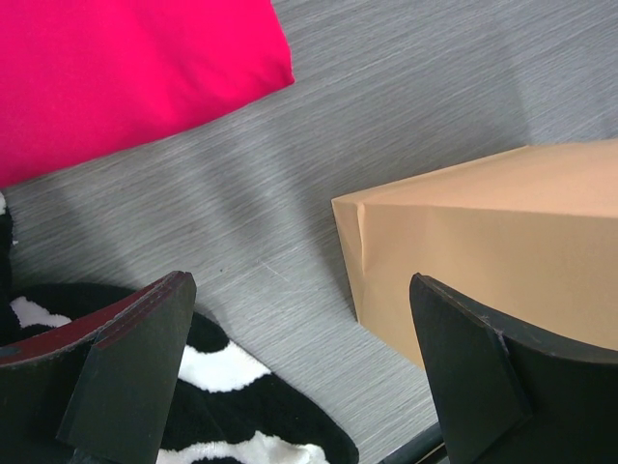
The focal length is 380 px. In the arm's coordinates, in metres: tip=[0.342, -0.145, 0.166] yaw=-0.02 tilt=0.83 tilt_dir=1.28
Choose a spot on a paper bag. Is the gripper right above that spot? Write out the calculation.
Paper bag: at (514, 227)
Going straight down, the gripper lands at: (247, 241)
Gap right in the picture ≈ 0.069 m
Gap up in the picture ≈ 0.022 m
Picture right, in the arm's axes = (cos(yaw), sin(yaw)) = (cos(-0.02), sin(-0.02)) = (1.000, -0.020)
Picture up, in the arm's axes = (-sin(yaw), cos(yaw)) = (0.020, 1.000)
Move = gap right × picture right + gap up × picture up = 0.069 × (1.000, -0.020) + 0.022 × (0.020, 1.000) = (0.069, 0.021) m
Goal = tip + move = (0.342, -0.145) + (0.069, 0.021) = (0.411, -0.124) m
Length of the move = √(0.069² + 0.021²) = 0.072 m
Lined up (within 0.02 m)? 0.072 ≥ 0.02, so no
